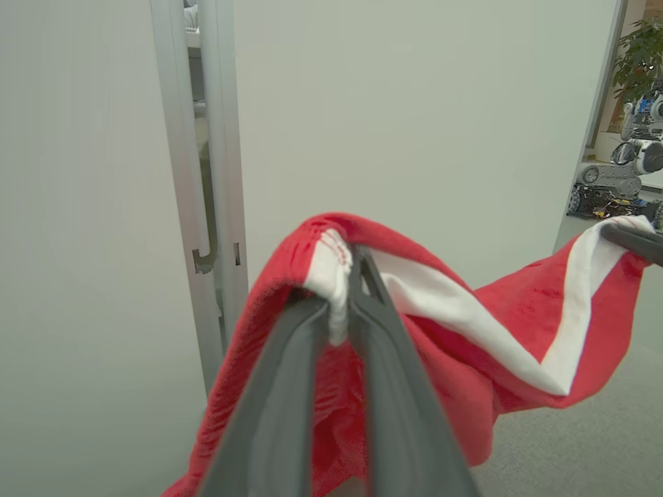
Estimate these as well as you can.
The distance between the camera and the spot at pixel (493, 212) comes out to 77.9 cm.
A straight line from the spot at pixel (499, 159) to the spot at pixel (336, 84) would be 44.4 cm long.
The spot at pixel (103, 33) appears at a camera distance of 31.2 cm.
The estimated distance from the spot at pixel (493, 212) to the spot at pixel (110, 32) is 76.5 cm.
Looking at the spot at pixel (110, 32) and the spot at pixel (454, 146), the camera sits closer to the spot at pixel (110, 32).
